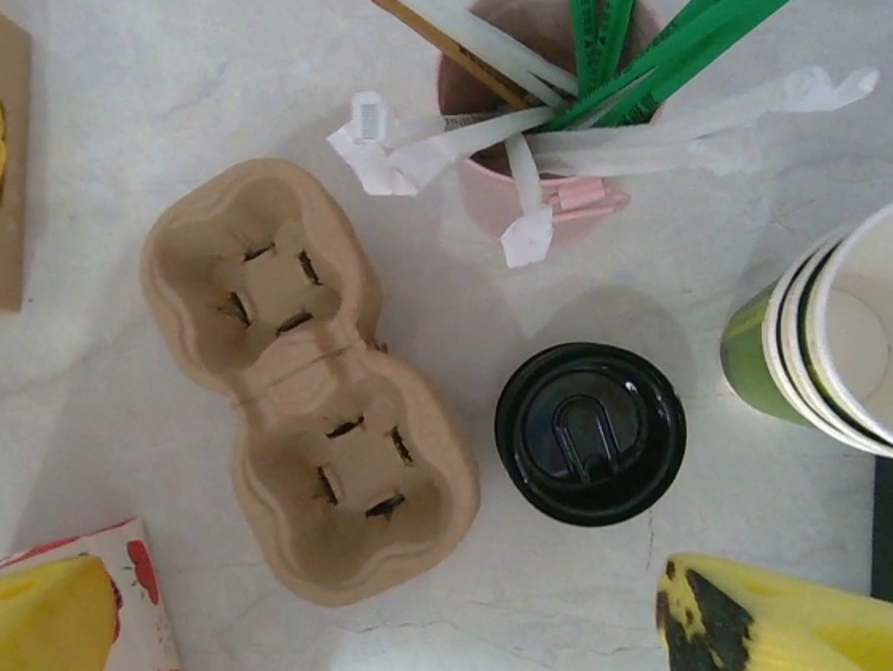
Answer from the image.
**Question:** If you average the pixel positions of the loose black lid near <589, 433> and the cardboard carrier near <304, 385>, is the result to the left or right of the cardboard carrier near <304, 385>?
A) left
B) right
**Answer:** B) right

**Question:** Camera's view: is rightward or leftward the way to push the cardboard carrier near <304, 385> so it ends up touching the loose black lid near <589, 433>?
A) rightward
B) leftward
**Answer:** A) rightward

